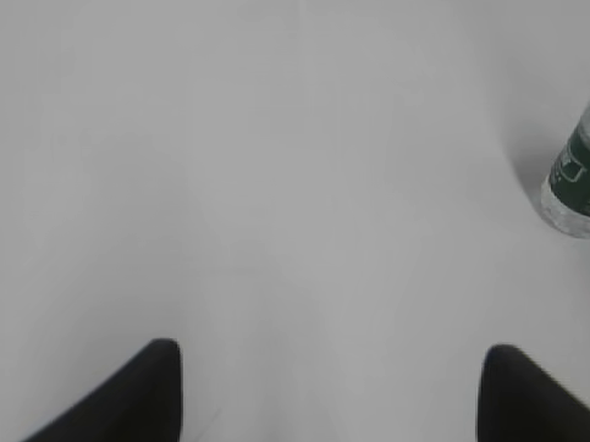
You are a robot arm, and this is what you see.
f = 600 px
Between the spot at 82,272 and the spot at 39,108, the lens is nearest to the spot at 82,272.
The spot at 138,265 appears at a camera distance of 0.408 m.
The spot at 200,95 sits 0.516 m from the camera.
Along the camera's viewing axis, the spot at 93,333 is 0.376 m out.
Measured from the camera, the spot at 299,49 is 0.561 m away.
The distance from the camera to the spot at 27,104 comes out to 0.502 m.
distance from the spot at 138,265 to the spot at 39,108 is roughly 0.183 m
